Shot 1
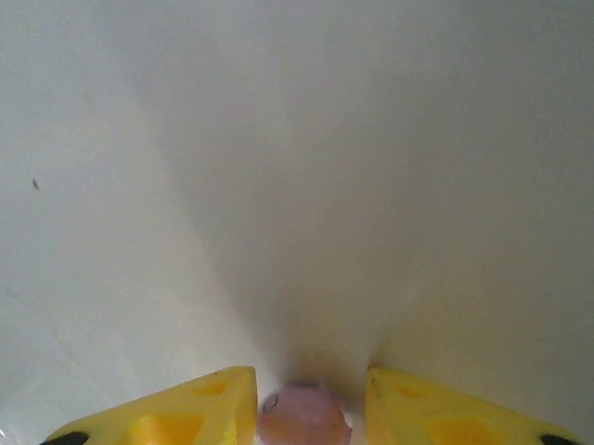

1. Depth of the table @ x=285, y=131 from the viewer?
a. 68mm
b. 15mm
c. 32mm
a. 68mm
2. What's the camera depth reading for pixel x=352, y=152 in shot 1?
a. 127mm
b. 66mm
b. 66mm
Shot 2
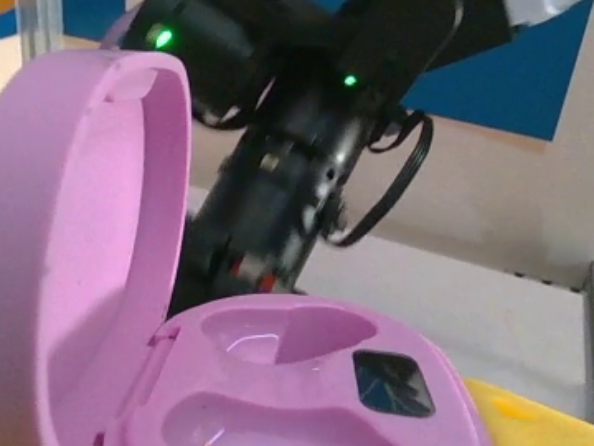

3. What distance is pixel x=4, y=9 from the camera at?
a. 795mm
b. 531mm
a. 795mm
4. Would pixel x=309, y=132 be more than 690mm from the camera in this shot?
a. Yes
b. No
b. No
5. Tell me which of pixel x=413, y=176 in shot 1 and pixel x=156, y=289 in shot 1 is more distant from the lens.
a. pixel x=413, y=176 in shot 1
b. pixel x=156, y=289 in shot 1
b. pixel x=156, y=289 in shot 1
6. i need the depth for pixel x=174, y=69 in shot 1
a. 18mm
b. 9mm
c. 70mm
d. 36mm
c. 70mm
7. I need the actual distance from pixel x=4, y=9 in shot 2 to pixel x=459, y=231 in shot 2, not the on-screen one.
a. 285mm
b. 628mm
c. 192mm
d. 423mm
b. 628mm
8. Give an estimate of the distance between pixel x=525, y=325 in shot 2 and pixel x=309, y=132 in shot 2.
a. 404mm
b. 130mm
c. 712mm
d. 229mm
a. 404mm
